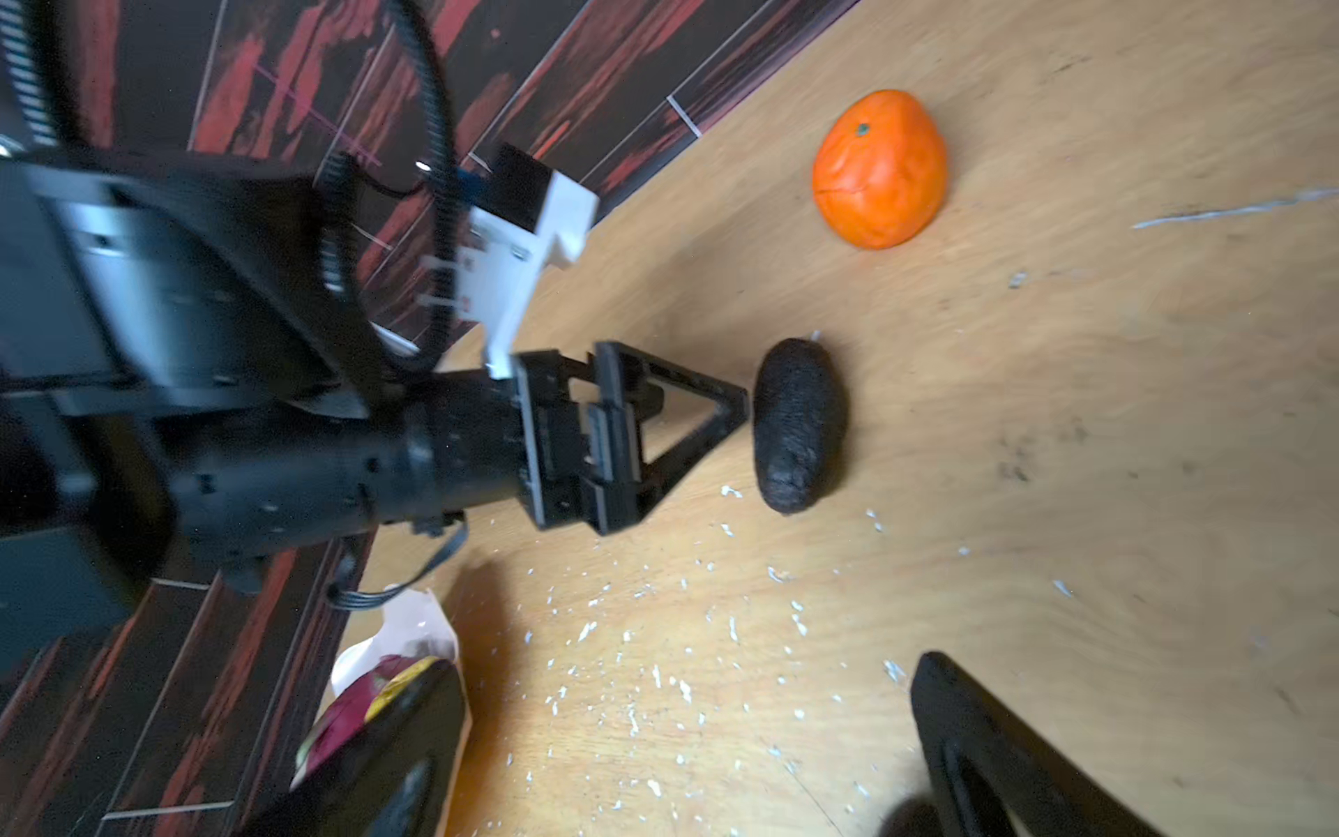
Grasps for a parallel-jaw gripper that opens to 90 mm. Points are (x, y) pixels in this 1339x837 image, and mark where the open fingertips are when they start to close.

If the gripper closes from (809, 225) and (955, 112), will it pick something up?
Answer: Yes

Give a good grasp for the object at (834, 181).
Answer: [[808, 225], [962, 119]]

